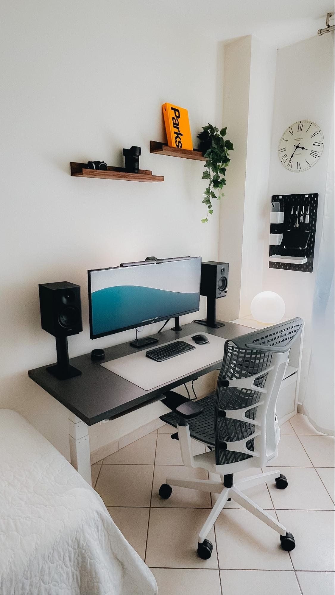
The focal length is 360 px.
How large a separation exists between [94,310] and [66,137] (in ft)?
2.78

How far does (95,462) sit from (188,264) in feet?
4.31

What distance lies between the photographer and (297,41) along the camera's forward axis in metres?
2.36

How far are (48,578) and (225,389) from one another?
0.83m

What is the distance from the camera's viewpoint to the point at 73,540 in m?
1.09

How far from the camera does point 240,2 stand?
195cm

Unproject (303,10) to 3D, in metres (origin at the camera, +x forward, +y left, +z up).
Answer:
(2.00, -0.75, 1.60)

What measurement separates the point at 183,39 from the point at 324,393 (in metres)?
2.41

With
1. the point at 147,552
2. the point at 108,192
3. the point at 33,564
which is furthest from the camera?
the point at 108,192

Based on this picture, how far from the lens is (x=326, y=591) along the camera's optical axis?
1.36 meters

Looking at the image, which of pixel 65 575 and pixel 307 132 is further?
pixel 307 132

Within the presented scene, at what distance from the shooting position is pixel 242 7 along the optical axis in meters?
2.00

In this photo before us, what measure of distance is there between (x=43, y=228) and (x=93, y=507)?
3.96 ft

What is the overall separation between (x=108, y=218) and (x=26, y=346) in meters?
0.80

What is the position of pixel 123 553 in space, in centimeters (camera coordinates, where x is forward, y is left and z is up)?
(121, 15, -86)

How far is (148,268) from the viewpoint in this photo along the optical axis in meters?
1.99

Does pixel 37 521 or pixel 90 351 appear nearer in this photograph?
pixel 37 521

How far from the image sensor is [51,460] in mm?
1334

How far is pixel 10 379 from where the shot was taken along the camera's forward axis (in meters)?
1.71

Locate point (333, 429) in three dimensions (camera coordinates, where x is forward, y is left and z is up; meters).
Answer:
(0.41, -0.19, -0.15)

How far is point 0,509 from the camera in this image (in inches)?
43.3

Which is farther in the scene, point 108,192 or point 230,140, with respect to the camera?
point 230,140

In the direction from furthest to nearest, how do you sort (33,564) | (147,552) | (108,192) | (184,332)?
(184,332) → (108,192) → (147,552) → (33,564)
